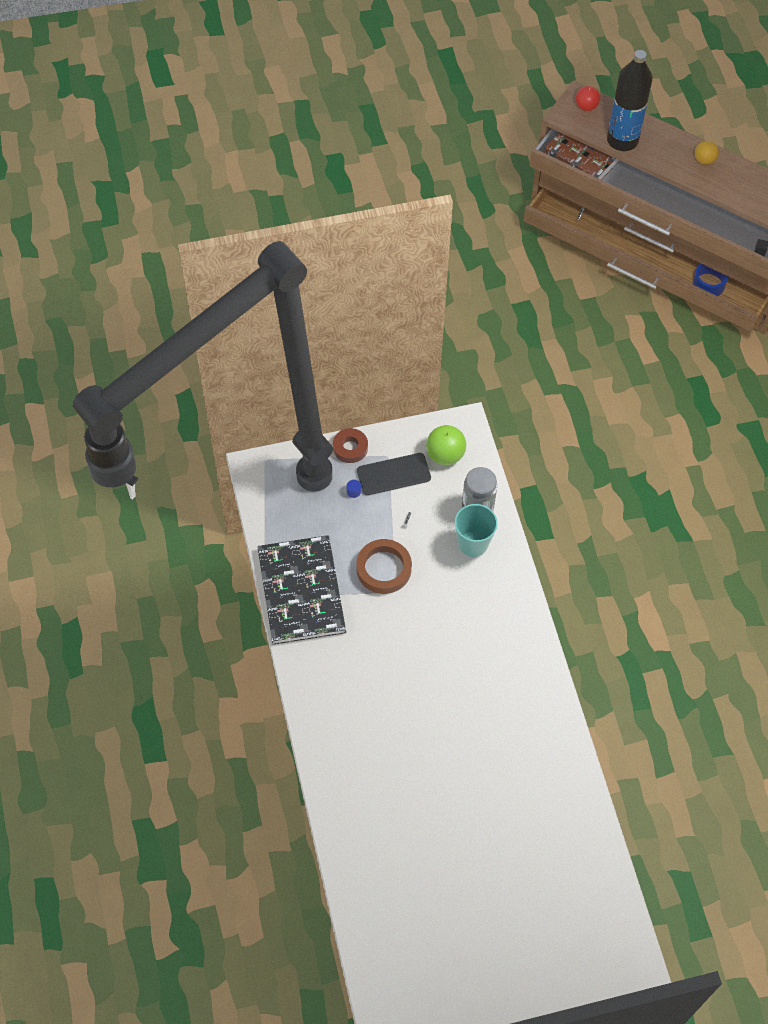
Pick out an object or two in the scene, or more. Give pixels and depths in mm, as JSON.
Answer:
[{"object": "book", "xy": [301, 589], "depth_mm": 2941}]

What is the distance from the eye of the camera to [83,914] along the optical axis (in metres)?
3.568

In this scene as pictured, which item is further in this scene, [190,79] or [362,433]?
[190,79]

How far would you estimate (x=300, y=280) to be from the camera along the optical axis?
246.2 centimetres

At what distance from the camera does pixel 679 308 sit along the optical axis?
443.6 centimetres

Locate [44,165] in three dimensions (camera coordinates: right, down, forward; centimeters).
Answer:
(-103.7, -105.9, 467.7)

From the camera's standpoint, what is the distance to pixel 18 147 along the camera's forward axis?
4.712 meters

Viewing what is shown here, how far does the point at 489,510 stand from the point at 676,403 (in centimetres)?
149.3

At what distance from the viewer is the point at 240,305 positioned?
7.975 feet

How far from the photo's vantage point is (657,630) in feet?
12.913

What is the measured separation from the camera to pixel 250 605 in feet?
12.992

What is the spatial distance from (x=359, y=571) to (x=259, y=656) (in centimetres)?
100.9

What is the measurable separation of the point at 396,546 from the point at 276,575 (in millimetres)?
240

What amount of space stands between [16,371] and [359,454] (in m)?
1.594

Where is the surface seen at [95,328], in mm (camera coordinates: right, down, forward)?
(-826, -525, 4382)

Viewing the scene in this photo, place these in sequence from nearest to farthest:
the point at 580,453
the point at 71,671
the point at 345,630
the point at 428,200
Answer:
the point at 345,630 < the point at 428,200 < the point at 71,671 < the point at 580,453

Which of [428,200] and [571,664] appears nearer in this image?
[428,200]

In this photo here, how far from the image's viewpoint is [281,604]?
2925 millimetres
